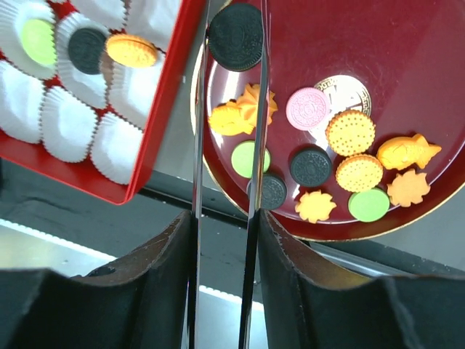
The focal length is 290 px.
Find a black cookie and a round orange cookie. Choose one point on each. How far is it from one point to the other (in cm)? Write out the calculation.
Black cookie: pixel (86, 45), depth ~ 29.5 cm
Round orange cookie: pixel (351, 129), depth ~ 29.5 cm
Difference across the image ~ 29.1 cm
Depth difference = 29.5 - 29.5 = 0.0 cm
Distance = sqrt(difference across the image**2 + depth difference**2) = sqrt(29.1**2 + 0.0**2) = 29.1 cm
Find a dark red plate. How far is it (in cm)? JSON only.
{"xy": [402, 47], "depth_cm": 27.2}
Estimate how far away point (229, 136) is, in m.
0.32
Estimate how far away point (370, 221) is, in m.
0.34
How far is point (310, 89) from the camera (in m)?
0.29
